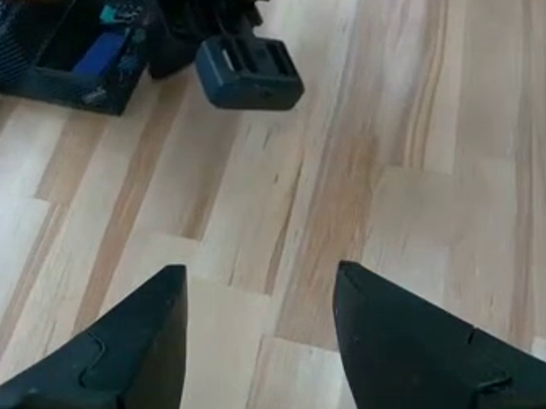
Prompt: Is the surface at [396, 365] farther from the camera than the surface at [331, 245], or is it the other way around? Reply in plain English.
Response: Of the two, the surface at [396, 365] and the surface at [331, 245], the farther is the surface at [331, 245].

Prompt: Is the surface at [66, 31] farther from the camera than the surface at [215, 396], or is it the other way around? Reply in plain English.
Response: Of the two, the surface at [66, 31] and the surface at [215, 396], the farther is the surface at [66, 31].

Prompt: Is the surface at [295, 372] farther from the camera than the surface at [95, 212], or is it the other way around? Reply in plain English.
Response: Of the two, the surface at [295, 372] and the surface at [95, 212], the farther is the surface at [95, 212].

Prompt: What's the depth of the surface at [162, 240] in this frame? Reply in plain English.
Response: From the lens, the surface at [162, 240] is about 12.0 inches away.

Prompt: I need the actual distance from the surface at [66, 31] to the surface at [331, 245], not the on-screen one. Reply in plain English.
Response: Taking depth into account, the surface at [66, 31] and the surface at [331, 245] are 9.2 inches apart.

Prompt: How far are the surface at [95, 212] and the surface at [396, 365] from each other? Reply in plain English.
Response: The surface at [396, 365] lies at a distance from the surface at [95, 212] of about 10.5 inches.

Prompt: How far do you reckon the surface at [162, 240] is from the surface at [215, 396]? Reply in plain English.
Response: Straight-line distance, the surface at [162, 240] to the surface at [215, 396]: 3.7 inches.

